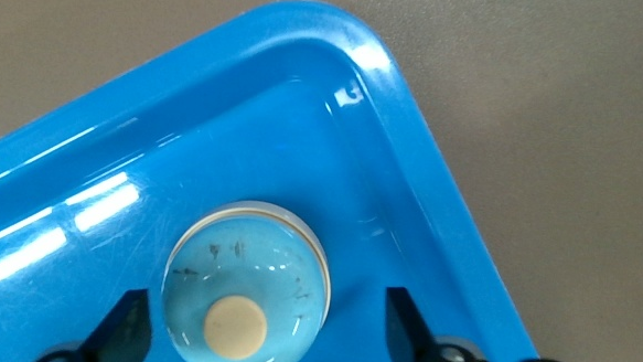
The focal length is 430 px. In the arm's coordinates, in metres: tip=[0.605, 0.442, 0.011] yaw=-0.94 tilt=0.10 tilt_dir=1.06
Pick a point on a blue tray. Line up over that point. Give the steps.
Blue tray: pixel (403, 130)
Where the gripper would land: (266, 298)
Gap right in the picture ≈ 0.049 m
Gap up in the picture ≈ 0.063 m
Picture right, in the arm's axes = (cos(yaw), sin(yaw)) = (cos(-0.94), sin(-0.94)) = (0.590, -0.808)
Picture up, in the arm's axes = (-sin(yaw), cos(yaw)) = (0.808, 0.590)
Move = gap right × picture right + gap up × picture up = 0.049 × (0.590, -0.808) + 0.063 × (0.808, 0.590) = (0.080, -0.002) m
Target = tip + move = (0.605, 0.442) + (0.080, -0.002) = (0.685, 0.440) m
Distance to move = √(0.080² + (-0.002)²) = 0.080 m
Already lined up (within 0.02 m)? 0.080 ≥ 0.02, so no
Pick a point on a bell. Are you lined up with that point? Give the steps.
Bell: pixel (245, 290)
Where the gripper would land: (266, 298)
Gap right in the picture ≈ -0.004 m
Gap up in the picture ≈ 0.014 m
Picture right, in the arm's axes = (cos(yaw), sin(yaw)) = (cos(-0.94), sin(-0.94)) = (0.590, -0.808)
Picture up, in the arm's axes = (-sin(yaw), cos(yaw)) = (0.808, 0.590)
Move = gap right × picture right + gap up × picture up = -0.004 × (0.590, -0.808) + 0.014 × (0.808, 0.590) = (0.009, 0.011) m
Target = tip + move = (0.605, 0.442) + (0.009, 0.011) = (0.614, 0.453) m
Distance to move = √(0.009² + 0.011²) = 0.014 m
Lined up (within 0.02 m)? 0.014 < 0.02, so yes
